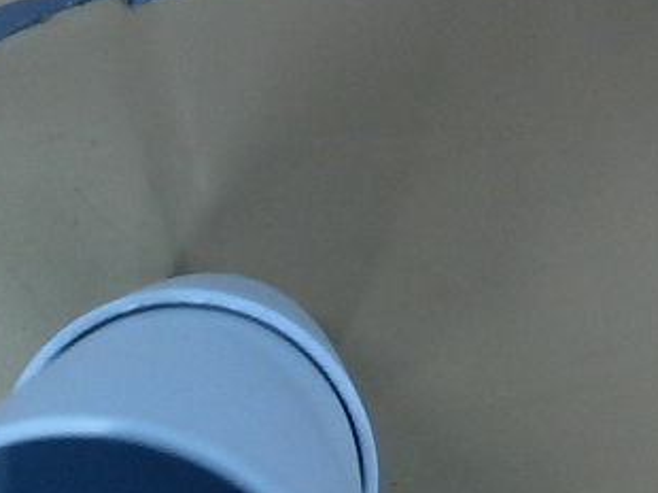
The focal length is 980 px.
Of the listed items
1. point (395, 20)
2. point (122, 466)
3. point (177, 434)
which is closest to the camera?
point (177, 434)

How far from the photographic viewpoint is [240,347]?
19.7cm

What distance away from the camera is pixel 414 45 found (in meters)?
0.28

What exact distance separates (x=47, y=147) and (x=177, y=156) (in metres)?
0.04

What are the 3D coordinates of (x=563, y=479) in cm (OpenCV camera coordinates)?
(7.3, 7.2, 30.6)

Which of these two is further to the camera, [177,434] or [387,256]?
[387,256]

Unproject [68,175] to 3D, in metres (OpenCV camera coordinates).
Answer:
(-0.077, -0.021, 0.288)

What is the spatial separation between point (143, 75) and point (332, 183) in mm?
63

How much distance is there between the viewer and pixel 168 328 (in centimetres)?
19.6

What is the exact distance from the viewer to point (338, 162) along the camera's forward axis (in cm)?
28.9

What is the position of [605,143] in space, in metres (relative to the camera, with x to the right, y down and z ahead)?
(0.080, -0.030, 0.289)

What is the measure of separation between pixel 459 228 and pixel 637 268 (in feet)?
0.18

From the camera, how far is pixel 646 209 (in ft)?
0.96

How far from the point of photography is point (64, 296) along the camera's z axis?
29.4cm

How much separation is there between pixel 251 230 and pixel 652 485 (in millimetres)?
147

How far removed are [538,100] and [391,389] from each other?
9.6 centimetres

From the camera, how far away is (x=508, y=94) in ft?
0.94

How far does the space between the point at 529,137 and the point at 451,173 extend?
2.5 cm

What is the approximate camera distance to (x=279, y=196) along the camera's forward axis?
29.0 cm

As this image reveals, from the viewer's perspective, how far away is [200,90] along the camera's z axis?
28.5cm

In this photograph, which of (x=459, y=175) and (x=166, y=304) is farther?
(x=459, y=175)

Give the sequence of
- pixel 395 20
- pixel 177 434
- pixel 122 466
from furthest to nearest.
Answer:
pixel 395 20, pixel 122 466, pixel 177 434
